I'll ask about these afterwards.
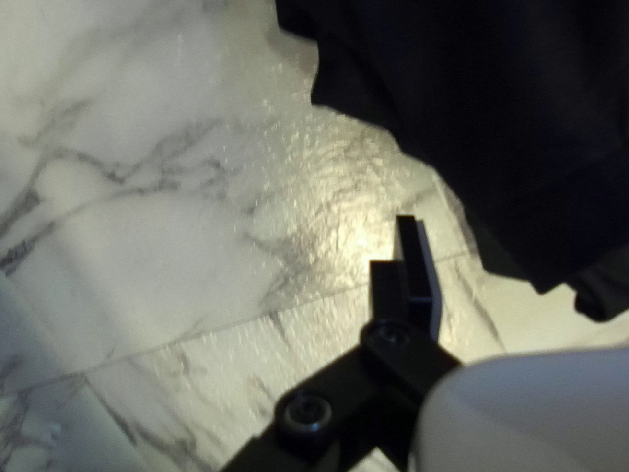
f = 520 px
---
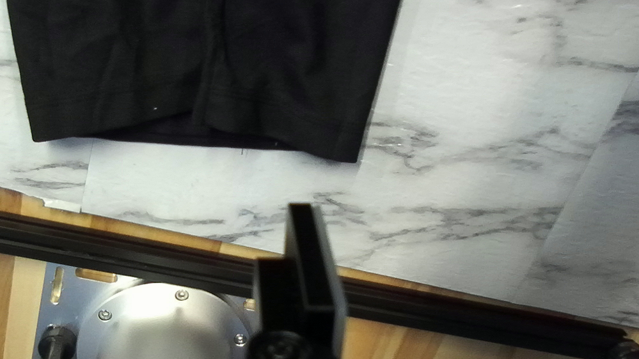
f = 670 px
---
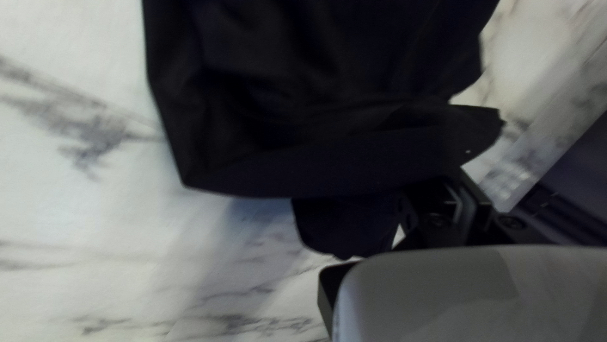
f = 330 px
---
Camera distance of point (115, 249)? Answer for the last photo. approx. 10.7 inches
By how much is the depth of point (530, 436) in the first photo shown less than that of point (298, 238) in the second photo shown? 2.5 inches
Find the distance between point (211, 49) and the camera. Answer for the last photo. approx. 8.2 inches
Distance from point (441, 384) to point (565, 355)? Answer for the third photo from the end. approx. 0.7 inches
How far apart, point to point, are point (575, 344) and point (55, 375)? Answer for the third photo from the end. approx. 14.8 inches
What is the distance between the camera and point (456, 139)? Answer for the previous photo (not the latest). approx. 17.3 inches
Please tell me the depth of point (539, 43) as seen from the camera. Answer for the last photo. approx. 14.6 inches
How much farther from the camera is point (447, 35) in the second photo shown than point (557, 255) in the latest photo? 13.0 inches
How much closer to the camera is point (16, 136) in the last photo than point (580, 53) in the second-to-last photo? 8.9 inches
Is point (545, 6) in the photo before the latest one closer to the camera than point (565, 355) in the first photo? no
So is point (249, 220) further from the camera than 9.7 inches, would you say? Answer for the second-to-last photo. yes
